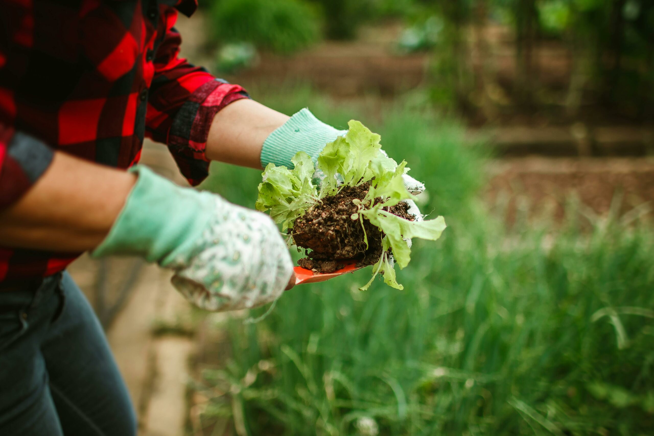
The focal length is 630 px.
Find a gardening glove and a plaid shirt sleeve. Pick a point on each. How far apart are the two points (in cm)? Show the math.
Gardening glove: pixel (201, 244), depth ≈ 54.6 cm
Plaid shirt sleeve: pixel (185, 105), depth ≈ 74.6 cm
Difference in the image plane ≈ 16.5 cm
Depth difference = 74.6 - 54.6 = 20.0 cm
Straight-line distance = √(difference in the image plane² + depth difference²) = √(16.5² + 20.0²) = 25.9 cm
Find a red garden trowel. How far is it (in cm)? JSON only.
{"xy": [320, 277], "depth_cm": 69.0}
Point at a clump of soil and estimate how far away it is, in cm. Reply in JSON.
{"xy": [340, 232], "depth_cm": 72.6}
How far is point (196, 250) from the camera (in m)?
0.546
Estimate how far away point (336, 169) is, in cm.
75.5
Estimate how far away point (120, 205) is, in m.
0.514
